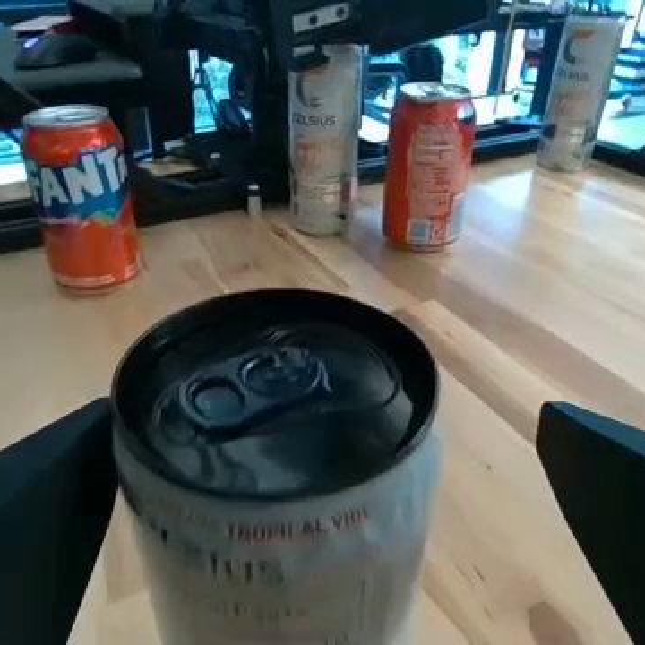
> Does the tall can @ (326, 86) lie closer than 20 cm to the tips of the claw?
No.
